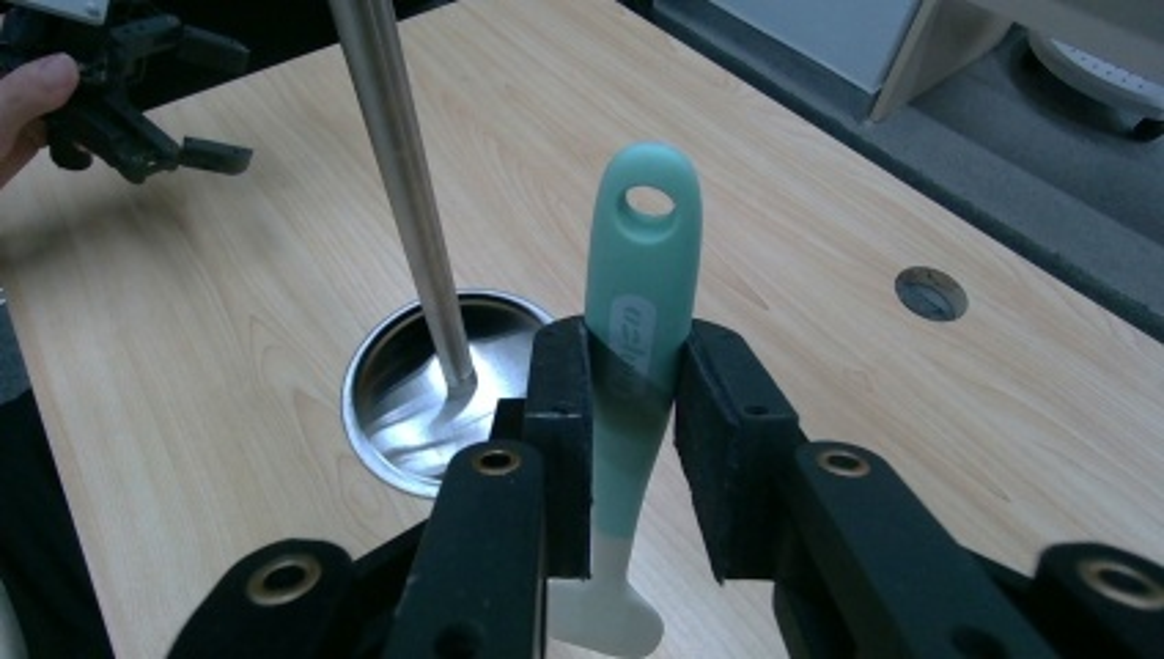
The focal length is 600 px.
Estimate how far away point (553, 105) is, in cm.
53.2
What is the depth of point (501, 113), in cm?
52.5
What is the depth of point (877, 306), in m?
0.407
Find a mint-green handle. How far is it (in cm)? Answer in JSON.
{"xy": [643, 245], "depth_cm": 8.9}
